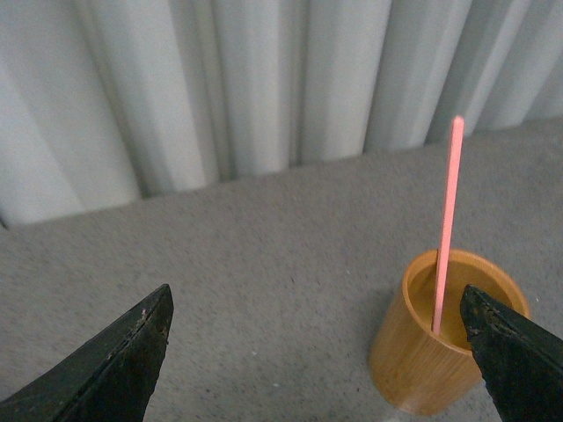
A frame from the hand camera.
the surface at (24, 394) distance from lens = 6.2cm
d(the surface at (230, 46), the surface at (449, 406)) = 45.5cm
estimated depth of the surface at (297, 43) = 47.9cm
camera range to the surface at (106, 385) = 6.9cm
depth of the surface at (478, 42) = 51.4cm
